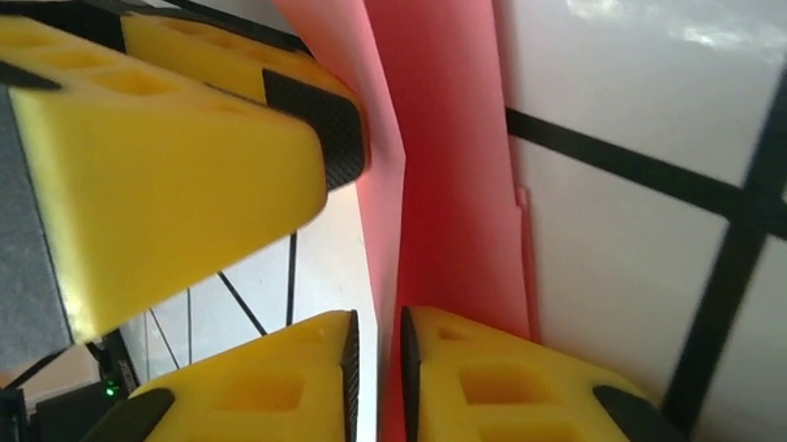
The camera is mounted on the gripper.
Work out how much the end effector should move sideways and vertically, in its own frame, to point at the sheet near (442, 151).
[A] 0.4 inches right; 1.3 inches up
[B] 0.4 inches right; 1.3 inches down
A
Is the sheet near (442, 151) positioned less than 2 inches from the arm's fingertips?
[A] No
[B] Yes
B
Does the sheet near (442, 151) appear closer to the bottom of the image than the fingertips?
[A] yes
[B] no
B
